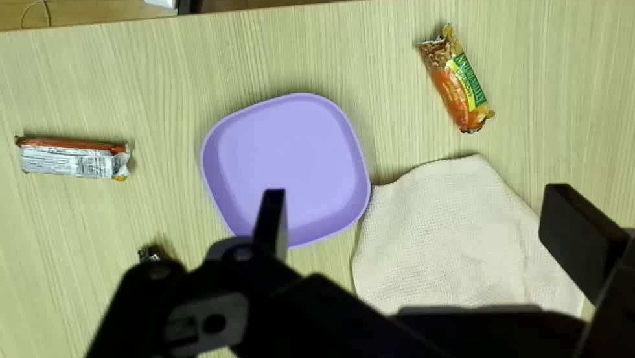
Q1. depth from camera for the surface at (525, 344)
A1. 86 mm

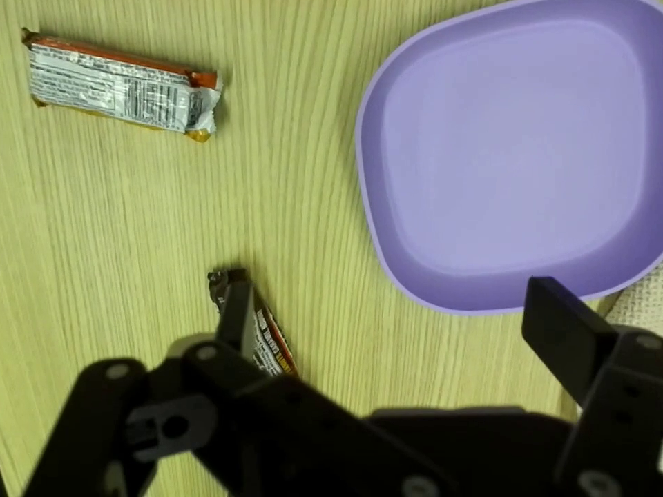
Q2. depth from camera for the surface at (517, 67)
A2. 304 mm

